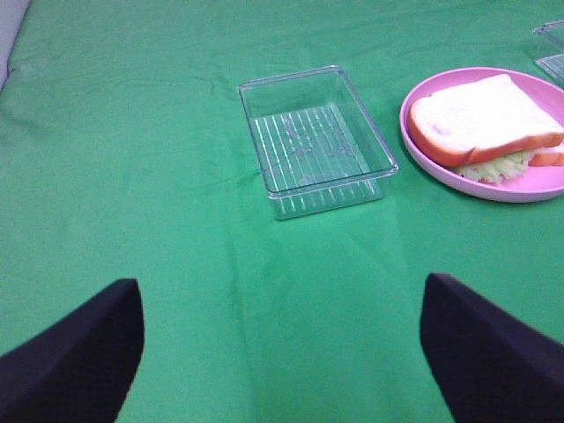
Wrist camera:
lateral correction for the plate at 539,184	right
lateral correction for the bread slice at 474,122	right
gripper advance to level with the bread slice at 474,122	34.8 centimetres
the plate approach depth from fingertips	32.7 centimetres
